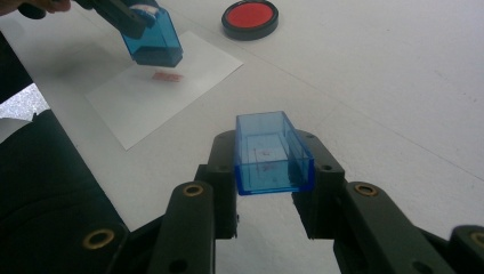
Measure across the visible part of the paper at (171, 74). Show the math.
Physical size ≈ 14.6 cm
Edges: (106, 122), (212, 45)
Apparent size = √((212 − 106)² + (122 − 45)²) = 131 px
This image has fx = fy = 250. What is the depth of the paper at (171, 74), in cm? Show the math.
Depth = focal length × physical size ÷ apparent size = 250 × 14.6 ÷ 131 = 27.9 cm
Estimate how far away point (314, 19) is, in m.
0.296
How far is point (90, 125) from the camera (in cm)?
24.9
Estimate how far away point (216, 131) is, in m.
0.224
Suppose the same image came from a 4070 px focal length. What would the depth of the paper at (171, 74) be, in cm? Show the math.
Depth = focal length × physical size ÷ apparent size = 4070 × 14.6 ÷ 131 = 453.6 cm
